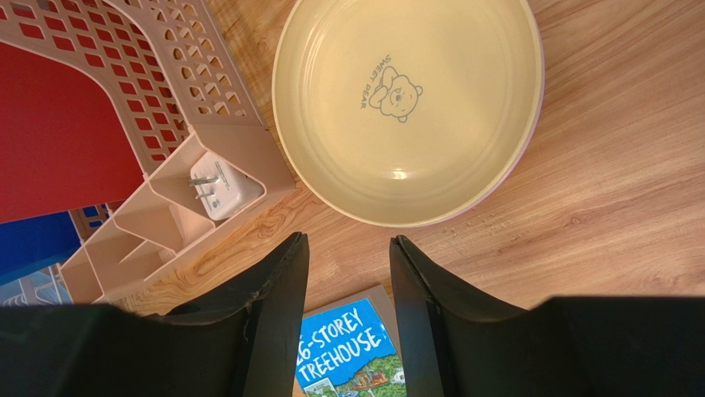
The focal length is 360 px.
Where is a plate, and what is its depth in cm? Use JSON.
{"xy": [407, 80], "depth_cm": 26.4}
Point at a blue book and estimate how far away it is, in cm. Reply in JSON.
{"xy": [348, 360], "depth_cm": 31.7}
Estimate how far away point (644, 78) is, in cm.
20.7
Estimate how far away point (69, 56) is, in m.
0.313
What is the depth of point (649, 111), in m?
0.209
